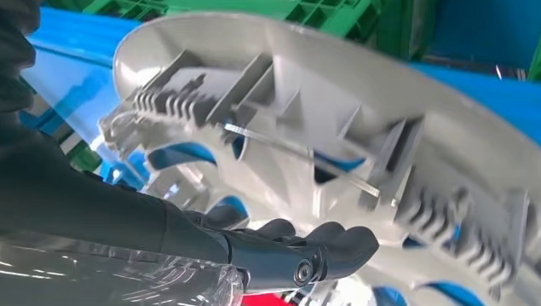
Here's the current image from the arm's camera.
Prompt: How far does pixel column 356, row 128 lie from the point of view of this shot?
Response: 6.8 inches.

Prompt: Checking: how far is pixel column 300, row 92 from pixel column 434, row 129?
Response: 2.5 inches.

Prompt: Let me know the depth of pixel column 300, row 92.
Response: 7.0 inches.

Prompt: How far off is pixel column 382, row 123 from whoever took this picture?
Response: 6.8 inches.

Prompt: Pixel column 383, row 130 is less than 3 inches from camera, true?
Response: No.

Prompt: Kindly provide the distance between pixel column 383, row 130 and pixel column 280, row 70.
Response: 2.3 inches.

Prompt: Tell me how far into the scene pixel column 345, row 88 sits, measured from the camera.
Response: 6.7 inches.

Prompt: Range to pixel column 280, row 70?
Response: 7.1 inches.

